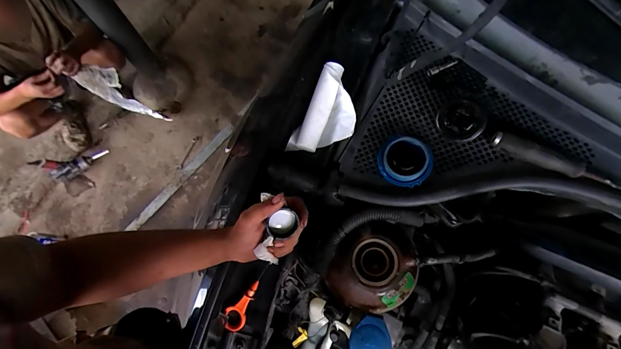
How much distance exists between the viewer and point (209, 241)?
1.382 feet

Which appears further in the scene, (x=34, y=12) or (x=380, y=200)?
(x=34, y=12)

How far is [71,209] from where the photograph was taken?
1411 millimetres

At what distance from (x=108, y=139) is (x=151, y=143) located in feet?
0.652

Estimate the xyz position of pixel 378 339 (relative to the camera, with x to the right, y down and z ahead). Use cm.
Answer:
(10.2, 25.0, 46.2)

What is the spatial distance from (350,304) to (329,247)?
0.352 feet

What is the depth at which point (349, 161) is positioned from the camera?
491mm

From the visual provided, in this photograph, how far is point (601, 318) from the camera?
1.587ft

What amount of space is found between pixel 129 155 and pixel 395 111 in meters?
1.446

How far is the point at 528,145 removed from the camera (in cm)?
41.8

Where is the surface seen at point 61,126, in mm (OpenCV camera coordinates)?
(-1159, -226, 1427)

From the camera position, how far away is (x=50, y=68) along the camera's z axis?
39.12 inches

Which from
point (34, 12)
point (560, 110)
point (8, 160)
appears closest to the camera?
point (560, 110)

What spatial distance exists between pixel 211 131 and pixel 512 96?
1320 mm

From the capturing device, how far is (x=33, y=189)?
139.6cm

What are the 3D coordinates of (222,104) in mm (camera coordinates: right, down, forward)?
(-436, -347, 1514)

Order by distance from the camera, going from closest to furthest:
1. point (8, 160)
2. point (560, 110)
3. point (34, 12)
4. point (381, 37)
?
point (560, 110) → point (381, 37) → point (34, 12) → point (8, 160)

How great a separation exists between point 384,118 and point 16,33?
135.4cm

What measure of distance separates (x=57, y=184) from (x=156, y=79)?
666 mm

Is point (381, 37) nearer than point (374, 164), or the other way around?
point (374, 164)

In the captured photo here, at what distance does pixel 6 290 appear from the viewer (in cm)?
26.0

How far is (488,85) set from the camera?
0.469 m

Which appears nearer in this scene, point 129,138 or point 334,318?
point 334,318
